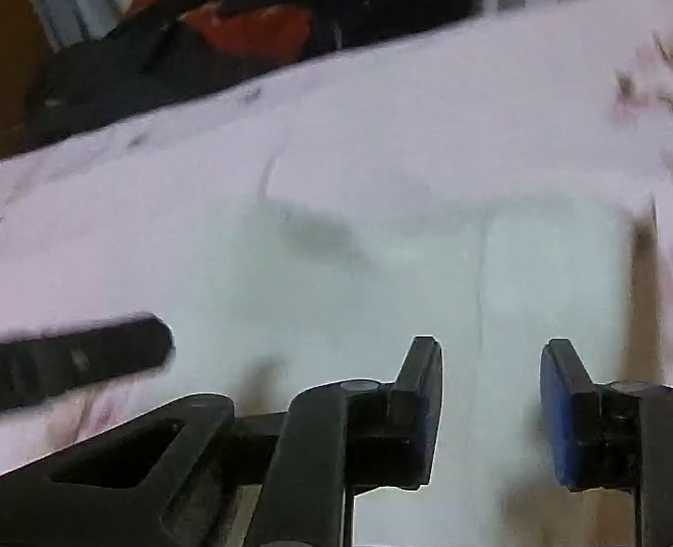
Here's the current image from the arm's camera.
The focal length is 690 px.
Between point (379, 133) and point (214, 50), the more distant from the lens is point (214, 50).
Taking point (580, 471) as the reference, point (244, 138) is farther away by 38.4 cm.
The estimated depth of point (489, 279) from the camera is 26.4 cm.
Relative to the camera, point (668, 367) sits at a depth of 23.5 cm.
